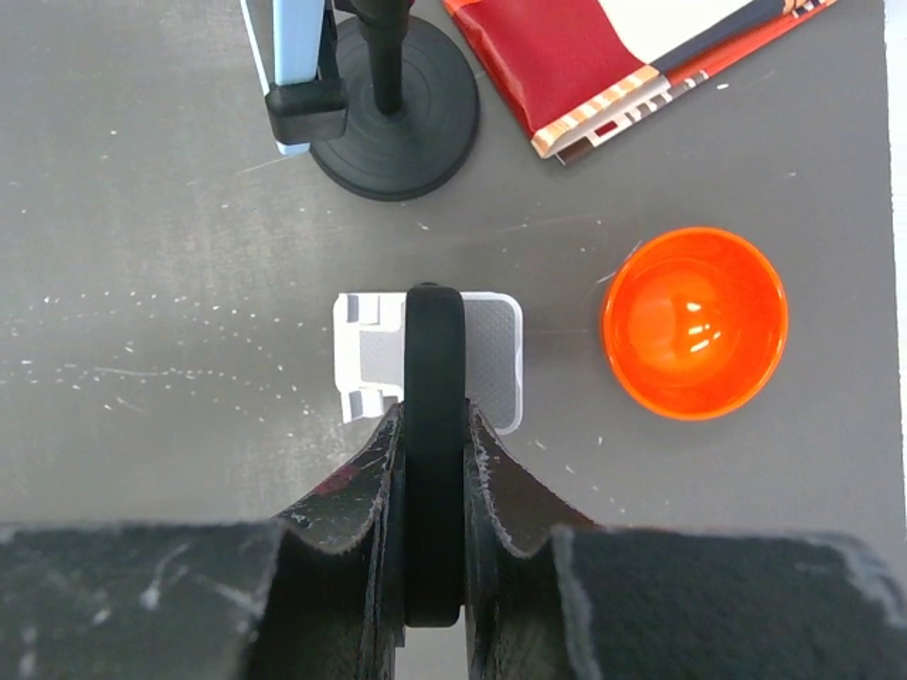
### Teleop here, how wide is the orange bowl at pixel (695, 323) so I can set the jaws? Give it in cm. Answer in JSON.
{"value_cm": 11}

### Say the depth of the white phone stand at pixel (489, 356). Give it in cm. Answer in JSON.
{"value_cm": 26}

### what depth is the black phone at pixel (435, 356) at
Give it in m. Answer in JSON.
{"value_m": 0.12}

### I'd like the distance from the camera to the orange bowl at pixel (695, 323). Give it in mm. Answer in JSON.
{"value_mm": 348}

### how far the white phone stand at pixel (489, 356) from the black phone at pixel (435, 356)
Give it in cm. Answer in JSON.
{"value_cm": 14}

